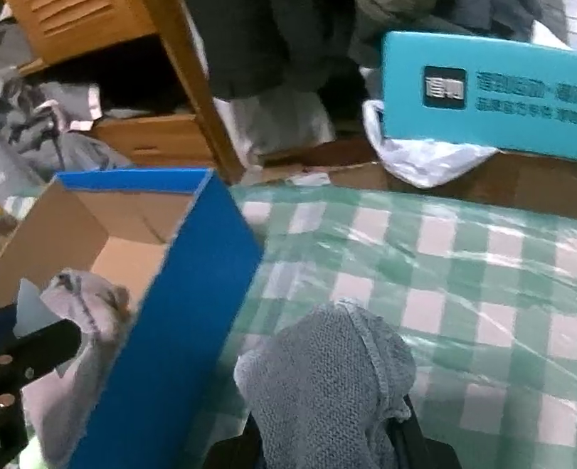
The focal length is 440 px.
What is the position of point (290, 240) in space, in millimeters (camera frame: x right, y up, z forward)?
(2, -5, 398)

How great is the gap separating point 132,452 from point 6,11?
3.683ft

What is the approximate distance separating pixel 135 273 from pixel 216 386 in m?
0.177

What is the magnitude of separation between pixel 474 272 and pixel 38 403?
35.1 centimetres

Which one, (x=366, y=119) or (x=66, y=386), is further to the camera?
(x=366, y=119)

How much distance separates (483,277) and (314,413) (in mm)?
281

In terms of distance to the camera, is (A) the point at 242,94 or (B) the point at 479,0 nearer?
(B) the point at 479,0

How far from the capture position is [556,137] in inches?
17.32

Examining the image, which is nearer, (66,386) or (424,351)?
(66,386)

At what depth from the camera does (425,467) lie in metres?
0.078

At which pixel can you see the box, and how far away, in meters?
[180, 356], 0.301 meters

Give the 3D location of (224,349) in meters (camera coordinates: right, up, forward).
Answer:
(-0.054, -0.094, 0.353)

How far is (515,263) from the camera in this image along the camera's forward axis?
0.327m

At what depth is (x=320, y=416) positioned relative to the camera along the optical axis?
0.310ft

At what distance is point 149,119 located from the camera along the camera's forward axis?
3.138 feet

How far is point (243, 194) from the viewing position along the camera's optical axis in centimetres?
45.4

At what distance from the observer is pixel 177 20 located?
29.79 inches

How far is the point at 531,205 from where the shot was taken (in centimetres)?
54.5

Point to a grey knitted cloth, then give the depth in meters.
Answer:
(329, 406), 0.095 meters
